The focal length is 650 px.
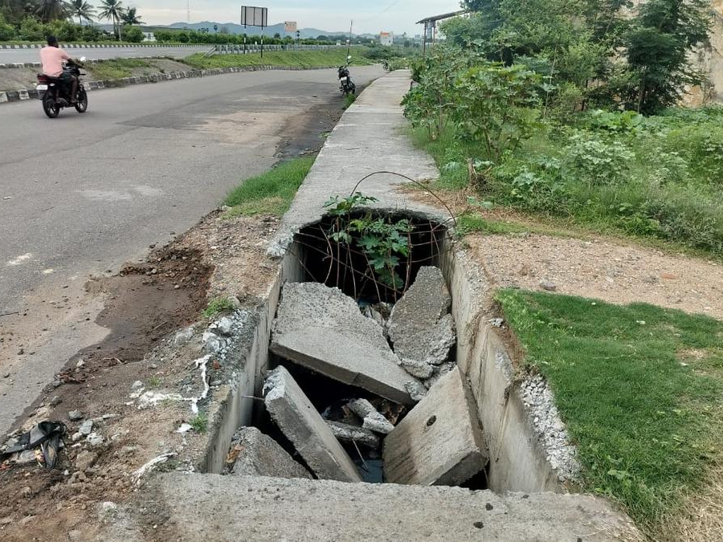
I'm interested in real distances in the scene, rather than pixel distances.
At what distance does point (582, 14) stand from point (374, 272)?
465 inches

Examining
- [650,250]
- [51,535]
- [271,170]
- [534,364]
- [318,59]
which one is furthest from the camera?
[318,59]

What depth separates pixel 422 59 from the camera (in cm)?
1240

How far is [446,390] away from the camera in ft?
12.9

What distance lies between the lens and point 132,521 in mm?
2259

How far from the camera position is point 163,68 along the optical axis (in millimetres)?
21972

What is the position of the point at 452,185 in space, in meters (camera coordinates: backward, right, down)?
(-6.70, 0.93, -0.87)

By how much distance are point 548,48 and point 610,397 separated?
12139mm

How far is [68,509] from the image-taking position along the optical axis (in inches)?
91.7

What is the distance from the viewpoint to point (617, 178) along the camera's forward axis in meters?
6.49

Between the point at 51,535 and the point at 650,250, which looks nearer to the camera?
the point at 51,535

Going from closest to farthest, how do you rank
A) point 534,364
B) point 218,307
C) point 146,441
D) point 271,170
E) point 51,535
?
point 51,535 → point 146,441 → point 534,364 → point 218,307 → point 271,170

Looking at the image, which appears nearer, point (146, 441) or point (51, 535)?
point (51, 535)

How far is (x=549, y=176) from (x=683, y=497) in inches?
173

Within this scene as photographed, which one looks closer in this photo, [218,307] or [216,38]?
[218,307]

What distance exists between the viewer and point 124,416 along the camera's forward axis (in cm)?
292

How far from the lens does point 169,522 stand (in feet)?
7.41

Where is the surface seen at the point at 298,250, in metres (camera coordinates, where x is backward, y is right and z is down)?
(-5.77, -0.56, -0.18)

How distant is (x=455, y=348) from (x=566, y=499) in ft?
8.40

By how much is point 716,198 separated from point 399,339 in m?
3.43

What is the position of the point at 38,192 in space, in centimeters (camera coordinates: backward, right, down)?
(-658, -331, -81)

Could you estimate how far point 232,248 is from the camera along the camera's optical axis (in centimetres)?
522

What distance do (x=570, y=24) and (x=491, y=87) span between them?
9.56 m
